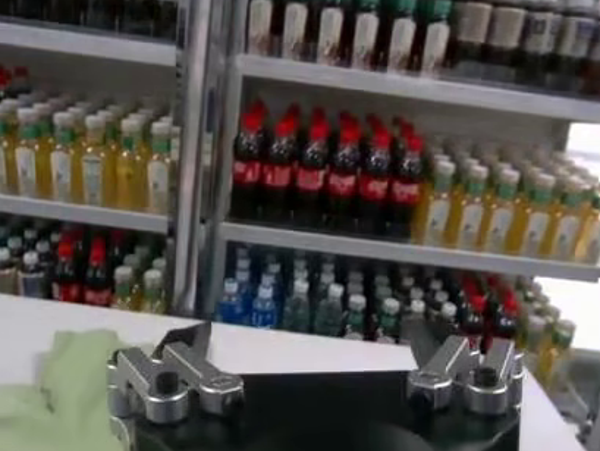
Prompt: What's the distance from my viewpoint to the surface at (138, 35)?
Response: Roughly 1016 mm.

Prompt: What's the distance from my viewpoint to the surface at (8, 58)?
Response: Roughly 1290 mm.

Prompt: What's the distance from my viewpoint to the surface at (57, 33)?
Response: Roughly 976 mm.

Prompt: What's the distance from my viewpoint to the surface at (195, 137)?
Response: Roughly 906 mm.

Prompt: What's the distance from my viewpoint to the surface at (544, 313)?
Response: Roughly 1196 mm.

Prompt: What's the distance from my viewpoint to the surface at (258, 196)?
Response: Roughly 1087 mm.

